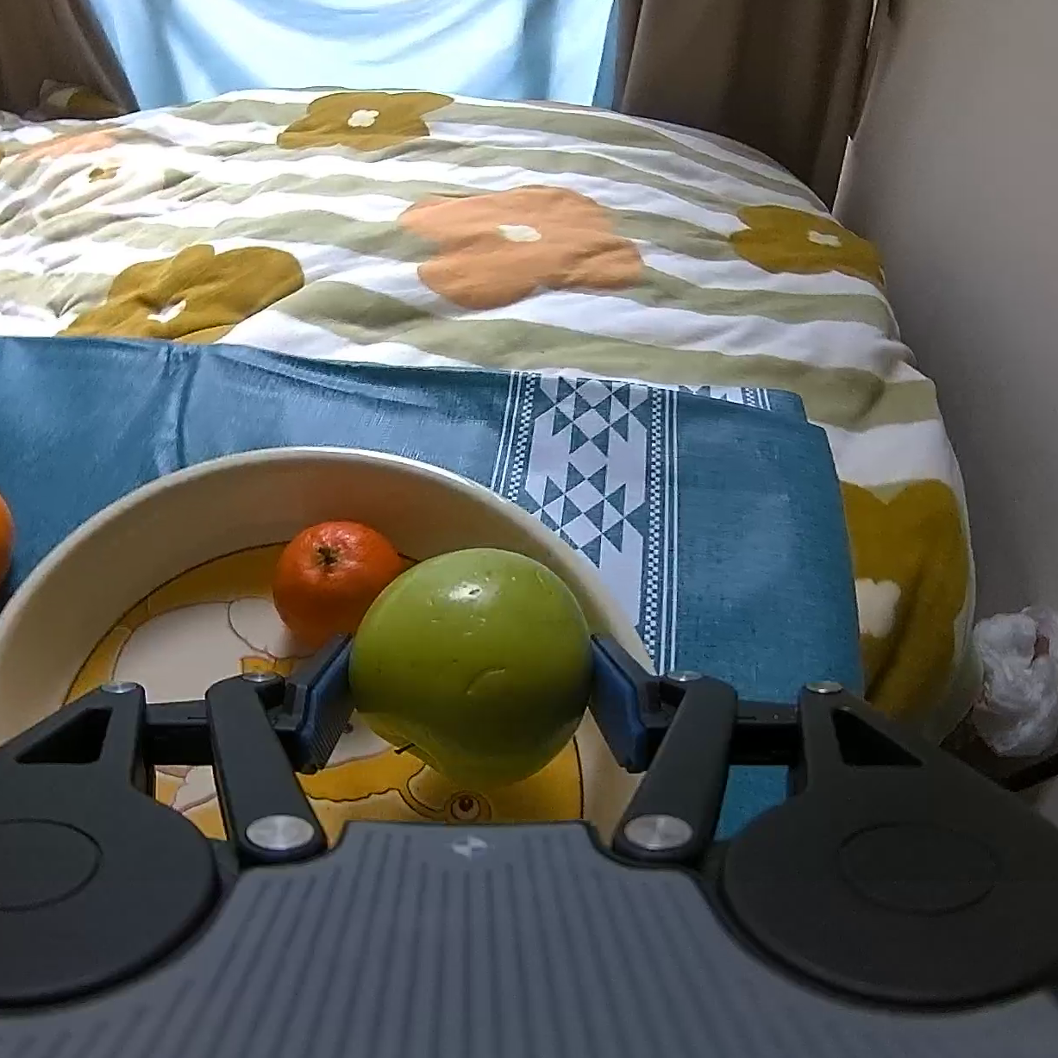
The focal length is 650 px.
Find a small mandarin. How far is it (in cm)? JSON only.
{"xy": [334, 581], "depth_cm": 17.6}
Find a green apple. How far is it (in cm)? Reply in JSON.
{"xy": [472, 663], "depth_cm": 11.6}
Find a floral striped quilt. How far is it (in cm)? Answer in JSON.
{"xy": [459, 223], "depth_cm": 72.2}
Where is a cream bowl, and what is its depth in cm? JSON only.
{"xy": [286, 469], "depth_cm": 20.3}
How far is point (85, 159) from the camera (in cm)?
87.5
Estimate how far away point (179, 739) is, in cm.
8.6
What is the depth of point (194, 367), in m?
0.280
